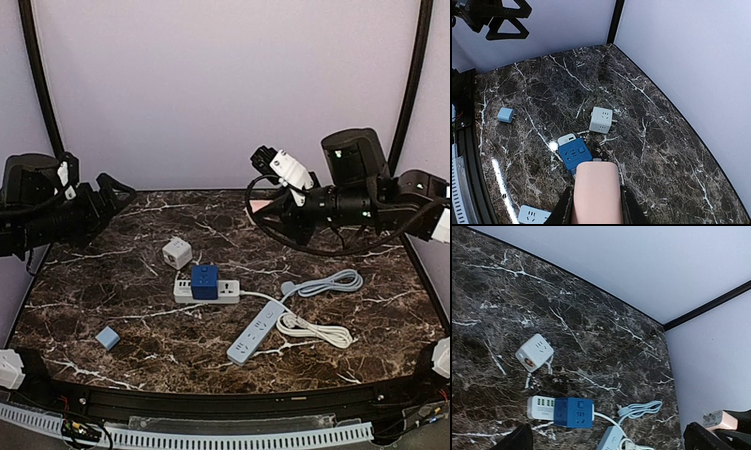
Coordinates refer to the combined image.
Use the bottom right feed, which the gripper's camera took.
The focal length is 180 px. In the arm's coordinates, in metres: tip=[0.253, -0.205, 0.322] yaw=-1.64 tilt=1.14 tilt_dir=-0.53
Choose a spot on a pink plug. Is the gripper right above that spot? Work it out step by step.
Pink plug: pixel (723, 419)
Where the gripper would land: (498, 428)
Gap right in the image ≈ 0.222 m
Gap up in the image ≈ 0.007 m
Image right, in the arm's axes = (cos(yaw), sin(yaw)) = (cos(-1.64), sin(-1.64)) = (-0.069, -0.998)
Image up, in the arm's axes = (-sin(yaw), cos(yaw)) = (0.998, -0.069)
Move = gap right × image right + gap up × image up = 0.222 × (-0.069, -0.998) + 0.007 × (0.998, -0.069) = (-0.008, -0.222) m
Goal = tip + move = (0.253, -0.205) + (-0.008, -0.222) = (0.245, -0.427) m
Distance to move = √((-0.008)² + (-0.222)²) = 0.222 m
Lined up (within 0.02 m)? 0.222 ≥ 0.02, so no
